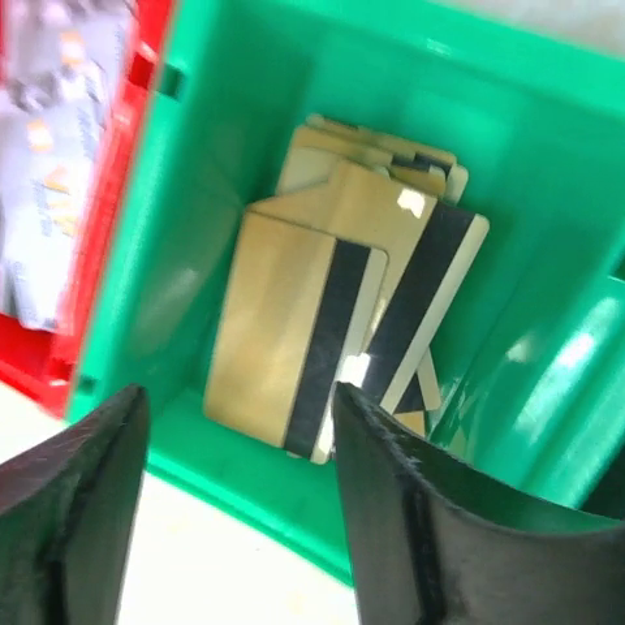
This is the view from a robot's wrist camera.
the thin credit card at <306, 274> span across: 50 mm.
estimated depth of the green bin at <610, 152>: 125 mm.
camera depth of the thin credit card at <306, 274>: 199 mm.
